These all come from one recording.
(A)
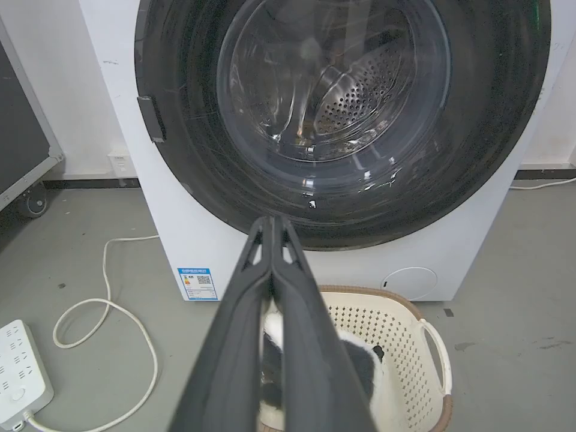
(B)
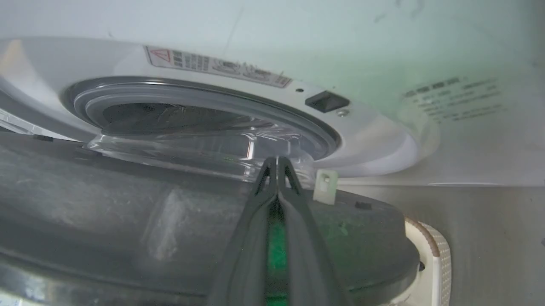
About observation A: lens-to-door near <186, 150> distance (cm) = 41
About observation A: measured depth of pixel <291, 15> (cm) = 36
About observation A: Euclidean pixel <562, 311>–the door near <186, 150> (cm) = 86
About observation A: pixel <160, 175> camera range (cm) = 47
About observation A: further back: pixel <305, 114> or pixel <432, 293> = pixel <432, 293>
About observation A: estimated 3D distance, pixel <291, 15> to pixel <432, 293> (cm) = 59
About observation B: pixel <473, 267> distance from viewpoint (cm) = 39
